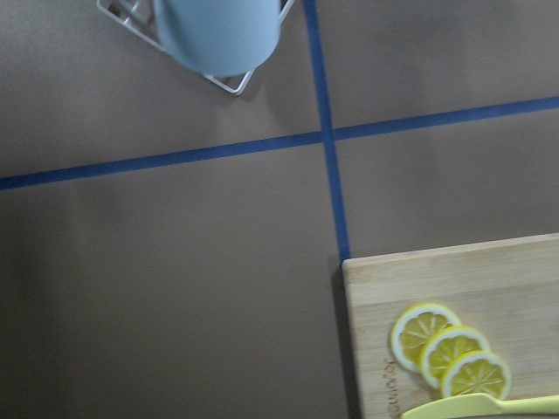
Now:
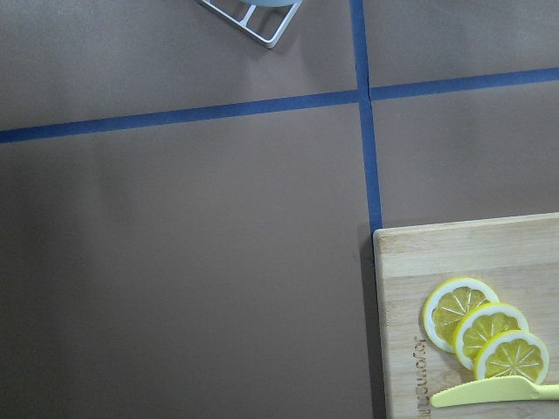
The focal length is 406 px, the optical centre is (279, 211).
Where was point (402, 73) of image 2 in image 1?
[362, 114]
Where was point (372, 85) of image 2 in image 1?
[335, 127]
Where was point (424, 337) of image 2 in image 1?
[392, 359]
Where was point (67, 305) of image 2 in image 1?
[58, 341]
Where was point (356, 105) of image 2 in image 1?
[321, 145]
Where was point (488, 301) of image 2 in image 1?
[451, 325]
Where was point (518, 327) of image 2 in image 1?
[480, 348]
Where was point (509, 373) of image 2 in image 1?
[473, 390]
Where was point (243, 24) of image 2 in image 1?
[210, 76]
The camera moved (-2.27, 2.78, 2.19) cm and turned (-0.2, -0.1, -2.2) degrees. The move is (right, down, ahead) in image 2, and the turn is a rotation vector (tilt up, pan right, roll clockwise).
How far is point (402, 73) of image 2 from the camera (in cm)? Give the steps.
In image 1: (362, 114)
Lens distortion: small
Without the rotation = (362, 114) rotated by (0.2, 0.1, 2.2) degrees = (367, 116)
Shift in y = 116 - 73 = 43 px
Pixels from centre = 116 - 211 = -95 px
Depth = (focal length * move down - pixels from centre * move ahead) / shift = (406 * 2.78 - (-95) * 2.19) / 43 = (1128.68 - (-208.05)) / 43 = 1336.73 / 43 = 31.1 cm
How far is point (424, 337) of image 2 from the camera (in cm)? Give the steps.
In image 1: (392, 359)
Lens distortion: small
Without the rotation = (392, 359) rotated by (0.2, 0.1, 2.2) degrees = (387, 362)
Shift in x = 387 - 424 = -37 px
Pixels from centre = 387 - 279 = 108 px
Depth = (focal length * move right - pixels from centre * move ahead) / shift = (406 * (-2.27) - 108 * 2.19) / (-37) = (-921.62 - 236.52) / (-37) = -1158.14 / (-37) = 31.3 cm
